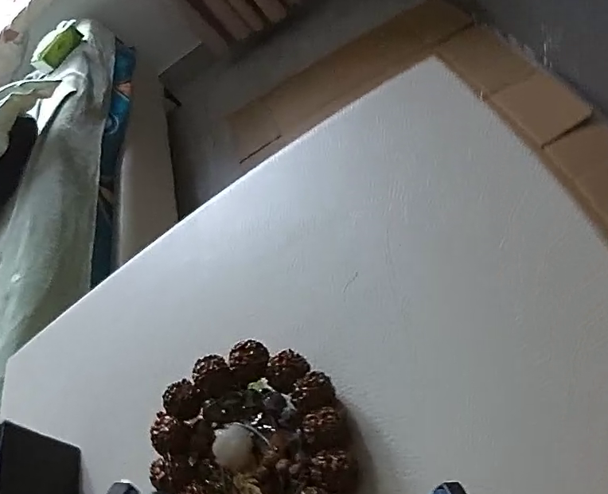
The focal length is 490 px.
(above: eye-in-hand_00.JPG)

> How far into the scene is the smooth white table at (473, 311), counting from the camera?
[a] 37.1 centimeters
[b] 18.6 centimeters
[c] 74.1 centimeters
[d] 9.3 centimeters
[b] 18.6 centimeters
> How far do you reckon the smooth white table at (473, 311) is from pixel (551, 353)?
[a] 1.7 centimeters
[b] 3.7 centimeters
[b] 3.7 centimeters
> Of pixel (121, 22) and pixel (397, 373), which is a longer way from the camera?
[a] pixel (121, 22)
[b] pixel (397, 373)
[a] pixel (121, 22)
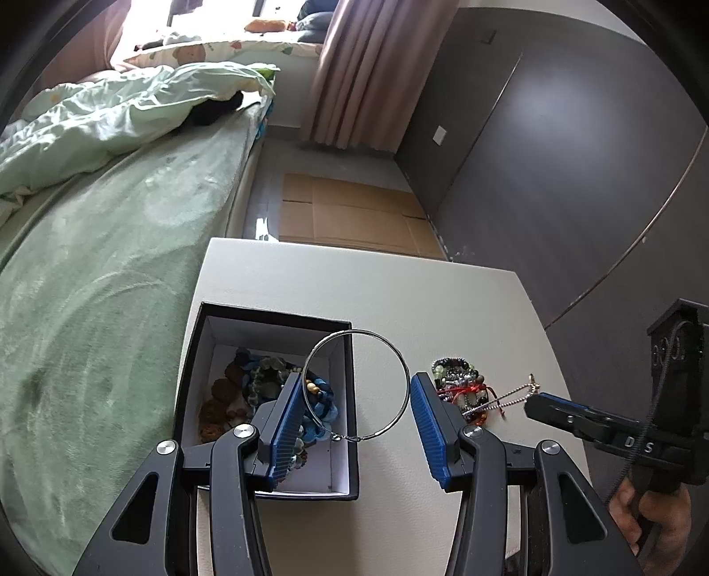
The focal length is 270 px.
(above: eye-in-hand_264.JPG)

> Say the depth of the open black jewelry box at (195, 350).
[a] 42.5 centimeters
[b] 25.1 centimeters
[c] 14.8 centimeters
[c] 14.8 centimeters
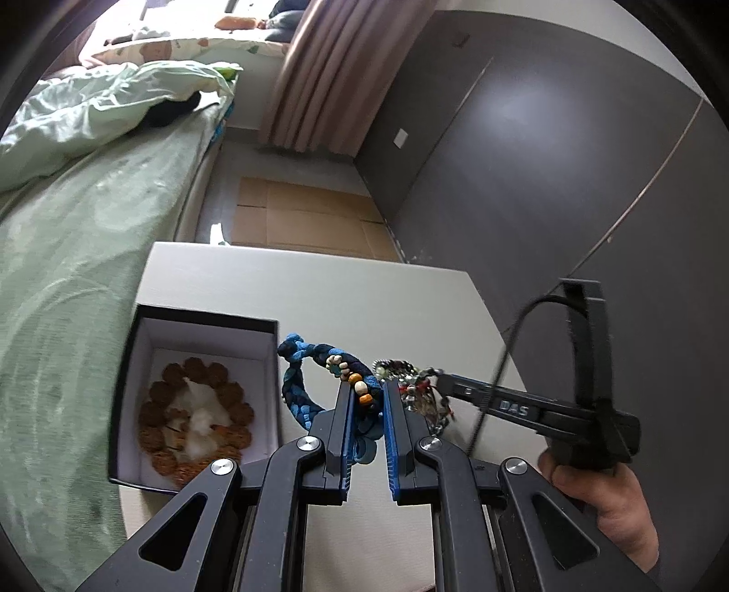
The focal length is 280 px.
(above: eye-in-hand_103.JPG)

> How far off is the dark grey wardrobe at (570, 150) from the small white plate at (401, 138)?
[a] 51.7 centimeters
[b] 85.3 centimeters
[b] 85.3 centimeters
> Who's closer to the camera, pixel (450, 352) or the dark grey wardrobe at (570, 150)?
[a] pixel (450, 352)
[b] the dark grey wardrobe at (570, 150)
[a] pixel (450, 352)
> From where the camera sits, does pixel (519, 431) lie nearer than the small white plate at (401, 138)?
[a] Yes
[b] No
[a] Yes
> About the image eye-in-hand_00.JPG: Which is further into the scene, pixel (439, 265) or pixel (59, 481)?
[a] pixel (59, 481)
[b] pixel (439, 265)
[a] pixel (59, 481)
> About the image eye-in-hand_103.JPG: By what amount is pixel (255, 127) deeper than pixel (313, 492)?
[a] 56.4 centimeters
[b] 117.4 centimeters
[b] 117.4 centimeters
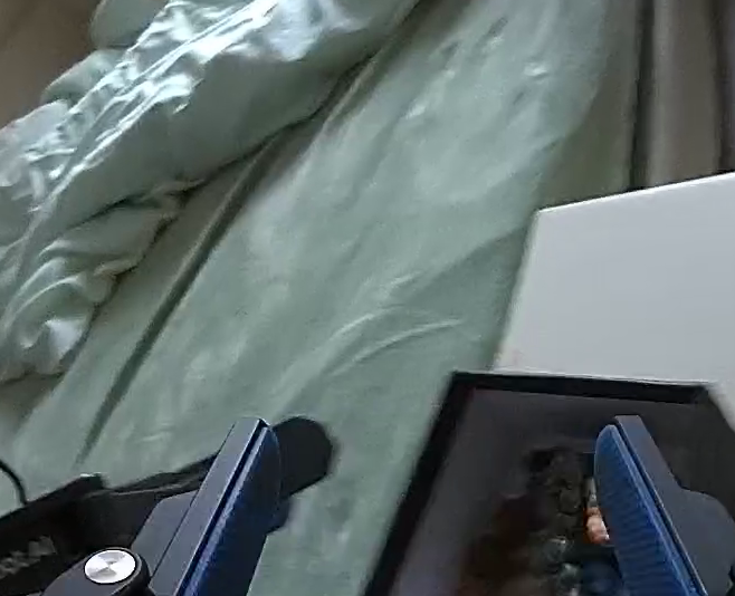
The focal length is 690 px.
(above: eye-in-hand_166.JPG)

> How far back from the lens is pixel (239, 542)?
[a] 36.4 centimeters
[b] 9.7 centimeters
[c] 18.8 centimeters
[b] 9.7 centimeters
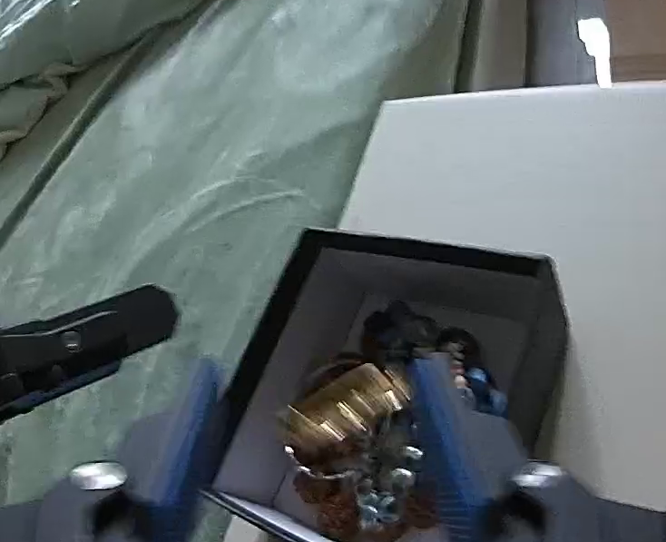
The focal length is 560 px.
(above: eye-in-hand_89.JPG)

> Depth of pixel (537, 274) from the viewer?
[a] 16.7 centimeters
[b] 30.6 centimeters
[a] 16.7 centimeters
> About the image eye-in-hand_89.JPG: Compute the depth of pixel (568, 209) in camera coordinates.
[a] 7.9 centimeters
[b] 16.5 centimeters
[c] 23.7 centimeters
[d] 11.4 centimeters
[c] 23.7 centimeters
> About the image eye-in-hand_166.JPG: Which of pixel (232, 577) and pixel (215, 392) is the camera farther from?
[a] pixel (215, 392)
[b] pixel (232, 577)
[a] pixel (215, 392)
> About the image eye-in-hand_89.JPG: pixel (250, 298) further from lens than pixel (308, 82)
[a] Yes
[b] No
[b] No
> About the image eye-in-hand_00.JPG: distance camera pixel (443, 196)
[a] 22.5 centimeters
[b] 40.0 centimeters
[a] 22.5 centimeters
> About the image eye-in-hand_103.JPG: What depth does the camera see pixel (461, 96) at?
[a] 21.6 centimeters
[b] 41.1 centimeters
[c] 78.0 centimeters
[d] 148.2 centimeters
[c] 78.0 centimeters
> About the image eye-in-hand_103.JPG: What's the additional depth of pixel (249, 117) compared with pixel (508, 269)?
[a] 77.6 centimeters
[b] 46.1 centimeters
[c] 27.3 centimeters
[b] 46.1 centimeters
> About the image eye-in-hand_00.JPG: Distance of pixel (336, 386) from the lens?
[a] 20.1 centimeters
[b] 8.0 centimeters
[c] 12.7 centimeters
[a] 20.1 centimeters
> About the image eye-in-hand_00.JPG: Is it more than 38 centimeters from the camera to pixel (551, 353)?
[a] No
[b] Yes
[a] No
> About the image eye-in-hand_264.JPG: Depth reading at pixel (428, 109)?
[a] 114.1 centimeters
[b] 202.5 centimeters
[a] 114.1 centimeters
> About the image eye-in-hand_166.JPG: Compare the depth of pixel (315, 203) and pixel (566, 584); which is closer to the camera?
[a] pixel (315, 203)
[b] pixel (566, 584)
[b] pixel (566, 584)
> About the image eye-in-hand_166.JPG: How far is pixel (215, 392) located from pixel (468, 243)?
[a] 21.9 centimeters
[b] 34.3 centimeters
[a] 21.9 centimeters
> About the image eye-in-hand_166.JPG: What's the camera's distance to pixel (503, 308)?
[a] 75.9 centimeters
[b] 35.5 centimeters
[b] 35.5 centimeters
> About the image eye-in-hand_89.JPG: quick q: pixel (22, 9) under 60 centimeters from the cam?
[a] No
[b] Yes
[a] No
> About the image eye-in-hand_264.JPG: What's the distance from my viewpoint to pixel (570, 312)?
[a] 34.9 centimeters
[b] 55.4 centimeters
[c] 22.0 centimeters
[b] 55.4 centimeters
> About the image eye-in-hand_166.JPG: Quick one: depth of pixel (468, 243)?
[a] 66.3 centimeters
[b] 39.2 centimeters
[b] 39.2 centimeters
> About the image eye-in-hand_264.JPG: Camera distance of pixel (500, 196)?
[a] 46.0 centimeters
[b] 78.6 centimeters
[b] 78.6 centimeters
